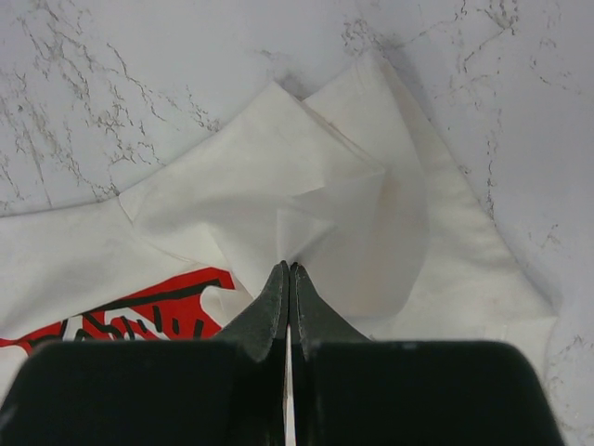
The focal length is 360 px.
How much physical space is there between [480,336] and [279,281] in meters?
0.133

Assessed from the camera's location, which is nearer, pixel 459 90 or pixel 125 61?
pixel 459 90

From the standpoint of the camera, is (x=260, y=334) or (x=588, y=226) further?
(x=588, y=226)

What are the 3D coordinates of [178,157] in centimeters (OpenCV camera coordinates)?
(-8.0, -4.5, 24.7)

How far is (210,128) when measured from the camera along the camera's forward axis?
234 millimetres

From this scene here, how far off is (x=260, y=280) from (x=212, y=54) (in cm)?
14.2

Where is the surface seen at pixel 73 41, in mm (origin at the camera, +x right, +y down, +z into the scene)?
(-162, -133, 262)

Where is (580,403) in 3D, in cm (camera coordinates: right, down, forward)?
(14.7, 9.2, 18.5)

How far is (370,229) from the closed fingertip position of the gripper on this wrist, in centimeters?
6.7

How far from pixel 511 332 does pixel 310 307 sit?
146 mm

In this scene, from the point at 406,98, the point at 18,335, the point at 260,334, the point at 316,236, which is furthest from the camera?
the point at 18,335

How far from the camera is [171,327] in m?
0.274

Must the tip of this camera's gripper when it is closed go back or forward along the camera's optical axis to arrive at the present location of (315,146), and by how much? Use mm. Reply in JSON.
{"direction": "forward", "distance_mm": 59}

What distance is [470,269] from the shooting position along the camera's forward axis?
0.191 metres

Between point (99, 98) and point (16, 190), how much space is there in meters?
0.130

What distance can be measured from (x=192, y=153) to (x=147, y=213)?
56 mm

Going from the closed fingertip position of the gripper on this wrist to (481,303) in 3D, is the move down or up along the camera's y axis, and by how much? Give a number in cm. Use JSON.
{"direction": "down", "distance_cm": 2.1}

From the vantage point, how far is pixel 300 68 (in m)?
0.206

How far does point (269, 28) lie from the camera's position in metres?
0.209

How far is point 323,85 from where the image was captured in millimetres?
203

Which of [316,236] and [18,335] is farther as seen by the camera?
[18,335]

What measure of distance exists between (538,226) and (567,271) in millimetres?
26

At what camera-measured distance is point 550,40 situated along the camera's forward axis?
0.163 m

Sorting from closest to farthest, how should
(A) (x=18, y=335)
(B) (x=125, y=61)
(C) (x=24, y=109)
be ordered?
(B) (x=125, y=61)
(C) (x=24, y=109)
(A) (x=18, y=335)

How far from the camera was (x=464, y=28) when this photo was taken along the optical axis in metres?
0.174

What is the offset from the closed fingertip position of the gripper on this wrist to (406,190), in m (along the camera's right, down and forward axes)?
(0.061, -0.038, 0.045)

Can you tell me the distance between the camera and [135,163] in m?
0.261
